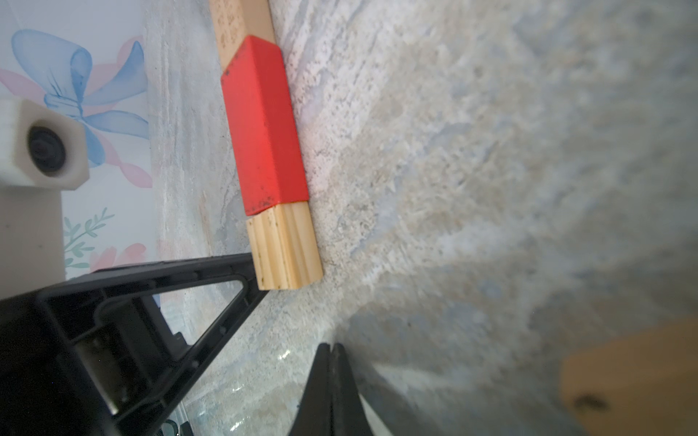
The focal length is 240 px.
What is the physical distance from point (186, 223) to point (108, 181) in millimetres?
226

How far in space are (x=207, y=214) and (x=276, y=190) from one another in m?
0.120

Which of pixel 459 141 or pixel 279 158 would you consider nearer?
pixel 459 141

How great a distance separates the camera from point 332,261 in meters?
0.095

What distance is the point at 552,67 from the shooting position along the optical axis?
46 millimetres

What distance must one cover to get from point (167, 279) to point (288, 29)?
0.353 ft

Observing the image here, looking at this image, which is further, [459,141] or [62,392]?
[62,392]

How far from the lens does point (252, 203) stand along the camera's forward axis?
0.340 feet

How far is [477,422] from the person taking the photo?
2.48 inches

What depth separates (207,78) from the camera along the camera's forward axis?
6.19 inches

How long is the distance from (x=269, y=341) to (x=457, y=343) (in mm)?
107

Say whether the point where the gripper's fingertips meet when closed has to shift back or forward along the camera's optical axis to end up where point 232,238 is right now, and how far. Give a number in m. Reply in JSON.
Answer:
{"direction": "forward", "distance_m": 0.063}

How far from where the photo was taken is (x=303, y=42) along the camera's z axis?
0.092 metres

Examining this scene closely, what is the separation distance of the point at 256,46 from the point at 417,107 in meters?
0.069

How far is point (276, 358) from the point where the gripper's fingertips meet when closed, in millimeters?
55

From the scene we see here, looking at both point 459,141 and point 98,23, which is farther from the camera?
point 98,23

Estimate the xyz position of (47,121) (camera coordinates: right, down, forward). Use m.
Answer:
(-0.124, -0.039, 0.105)

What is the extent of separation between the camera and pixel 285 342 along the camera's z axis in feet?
0.413

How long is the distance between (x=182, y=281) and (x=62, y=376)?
0.144ft

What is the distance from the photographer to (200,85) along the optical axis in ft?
0.549

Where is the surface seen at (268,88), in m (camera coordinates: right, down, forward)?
(-0.025, -0.047, 0.095)

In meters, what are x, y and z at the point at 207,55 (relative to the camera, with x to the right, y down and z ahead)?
(-0.079, -0.095, 0.154)

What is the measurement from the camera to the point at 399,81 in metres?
0.068

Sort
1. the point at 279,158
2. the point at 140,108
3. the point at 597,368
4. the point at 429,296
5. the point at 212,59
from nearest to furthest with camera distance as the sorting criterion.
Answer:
1. the point at 597,368
2. the point at 429,296
3. the point at 279,158
4. the point at 212,59
5. the point at 140,108

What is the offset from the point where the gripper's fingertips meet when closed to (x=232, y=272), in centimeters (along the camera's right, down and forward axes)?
(-4.7, -2.7, 1.8)

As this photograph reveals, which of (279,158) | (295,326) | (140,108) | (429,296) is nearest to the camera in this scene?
(429,296)

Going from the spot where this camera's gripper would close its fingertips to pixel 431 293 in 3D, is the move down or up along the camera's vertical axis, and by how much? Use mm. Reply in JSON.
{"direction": "up", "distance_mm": 31}
